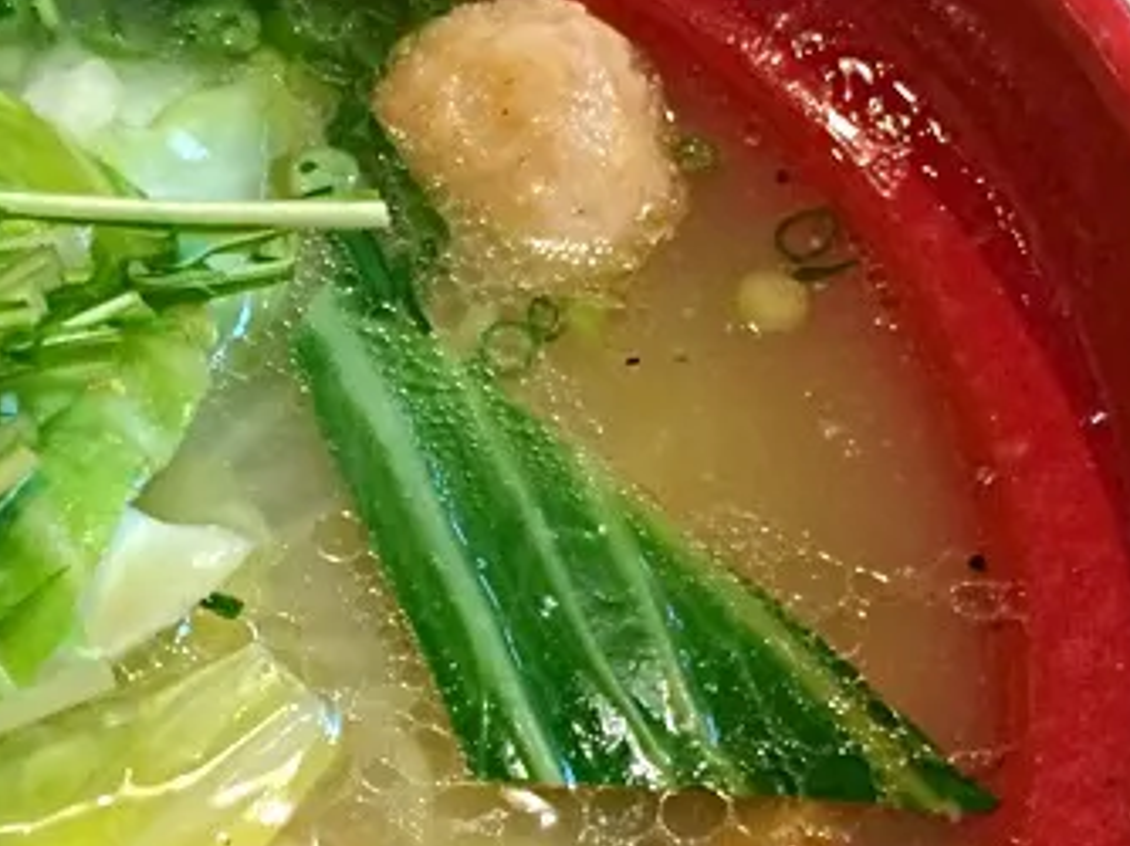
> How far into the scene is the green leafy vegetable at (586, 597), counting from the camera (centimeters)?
~24.4 cm.
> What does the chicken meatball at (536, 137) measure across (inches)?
~1.0 in.
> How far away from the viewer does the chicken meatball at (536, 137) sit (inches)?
~10.1 in.
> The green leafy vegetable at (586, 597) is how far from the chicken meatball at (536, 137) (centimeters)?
~3.9 cm.
